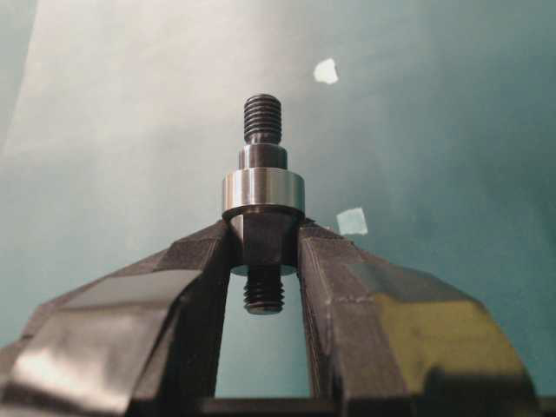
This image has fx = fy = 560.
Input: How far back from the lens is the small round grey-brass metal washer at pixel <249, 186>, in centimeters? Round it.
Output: 15 centimeters
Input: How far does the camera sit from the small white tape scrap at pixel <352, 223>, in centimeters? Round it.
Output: 23 centimeters
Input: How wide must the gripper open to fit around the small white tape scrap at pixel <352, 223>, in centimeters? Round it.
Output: 1 centimeter
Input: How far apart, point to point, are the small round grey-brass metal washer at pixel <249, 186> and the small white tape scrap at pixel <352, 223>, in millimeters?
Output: 86 millimeters
